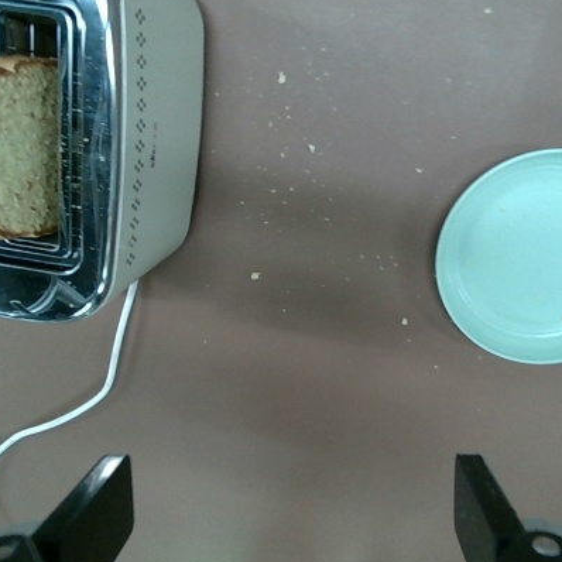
I need to move sideways to line up with the toaster at (x=148, y=126), and the move is 0.111 m left.
The toaster at (x=148, y=126) lies ahead of the gripper tips, along the gripper axis, by 0.214 m.
